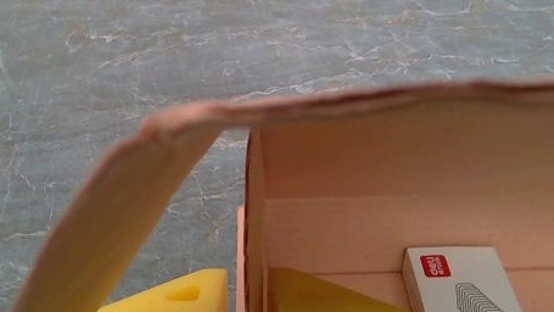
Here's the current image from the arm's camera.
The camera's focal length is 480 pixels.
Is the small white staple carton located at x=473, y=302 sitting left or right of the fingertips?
right
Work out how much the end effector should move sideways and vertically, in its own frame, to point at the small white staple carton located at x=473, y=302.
71 mm to the right; 47 mm down
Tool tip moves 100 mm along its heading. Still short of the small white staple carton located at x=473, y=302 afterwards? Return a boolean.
false
